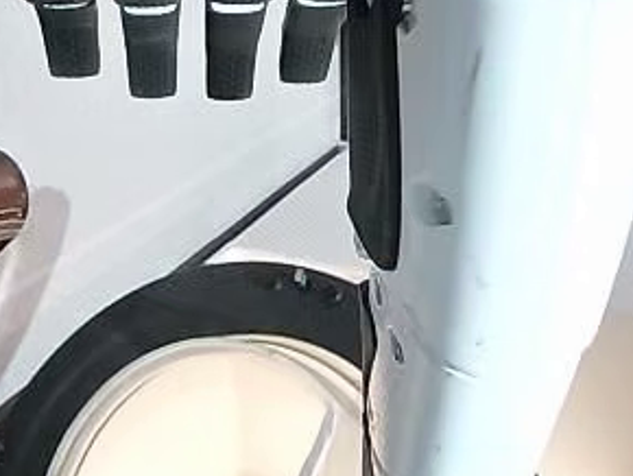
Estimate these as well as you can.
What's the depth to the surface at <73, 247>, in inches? 36.9 in
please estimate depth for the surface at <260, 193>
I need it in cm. 146.3 cm
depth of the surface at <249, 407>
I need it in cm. 56.4 cm
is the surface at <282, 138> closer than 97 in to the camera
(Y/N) Y
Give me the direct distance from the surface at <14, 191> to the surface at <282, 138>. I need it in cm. 116.8 cm
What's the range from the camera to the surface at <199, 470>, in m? 0.608 m
